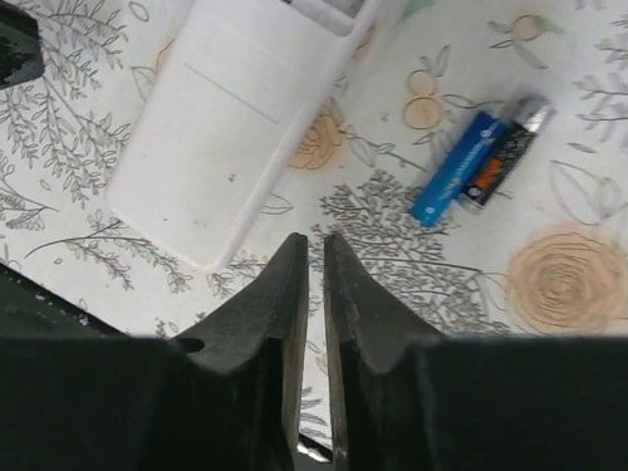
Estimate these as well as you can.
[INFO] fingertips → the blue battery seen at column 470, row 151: 6.2cm
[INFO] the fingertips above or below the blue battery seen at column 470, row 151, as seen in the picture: below
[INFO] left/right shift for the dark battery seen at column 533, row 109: 6.9cm right
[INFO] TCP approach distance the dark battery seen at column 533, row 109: 4.6cm
